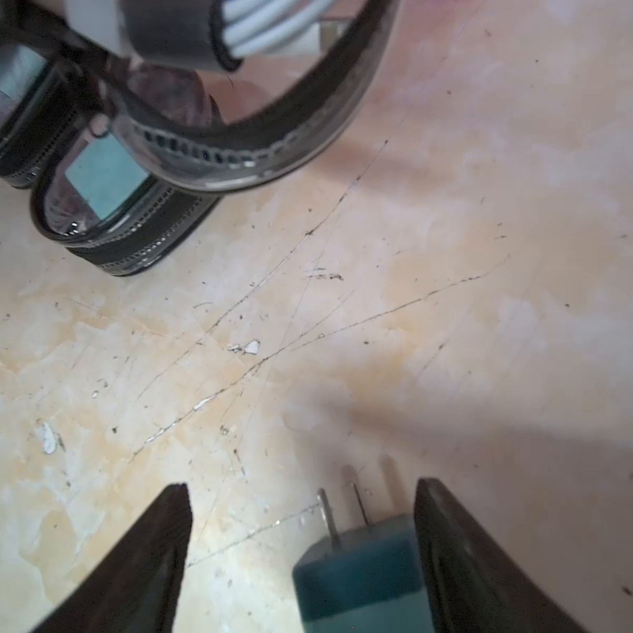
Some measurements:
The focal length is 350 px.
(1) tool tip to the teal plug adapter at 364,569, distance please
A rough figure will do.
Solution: approximately 3 centimeters
